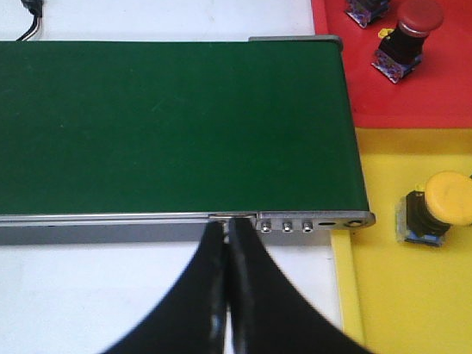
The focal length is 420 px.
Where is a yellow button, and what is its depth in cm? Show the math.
Pixel: (454, 198)
Edges: (454, 171), (454, 224)
Size in pixels = 224 - 171 = 53 px
Real size ≈ 3.6 cm
Depth = focal length × real size / size in pixels = 420 × 3.6 / 53 = 28.5 cm
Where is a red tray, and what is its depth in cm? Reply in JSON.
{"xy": [456, 90], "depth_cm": 41.3}
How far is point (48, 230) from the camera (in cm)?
30.0
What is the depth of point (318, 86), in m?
0.335
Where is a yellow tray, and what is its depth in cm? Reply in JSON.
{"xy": [429, 300], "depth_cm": 32.4}
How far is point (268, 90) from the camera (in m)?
0.333
